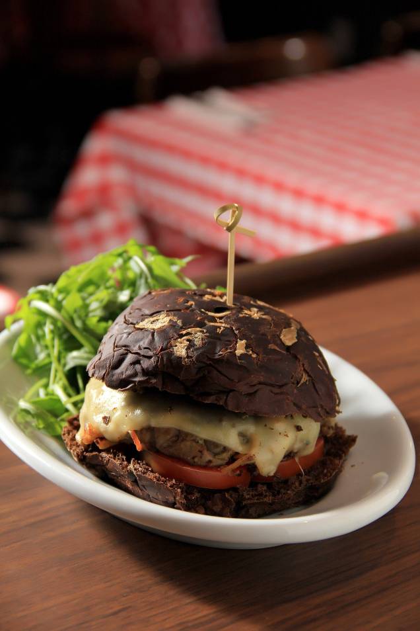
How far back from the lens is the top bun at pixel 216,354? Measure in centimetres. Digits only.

47.3

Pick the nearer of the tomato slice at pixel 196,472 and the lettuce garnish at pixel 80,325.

tomato slice

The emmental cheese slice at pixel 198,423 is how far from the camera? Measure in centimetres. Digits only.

48.3

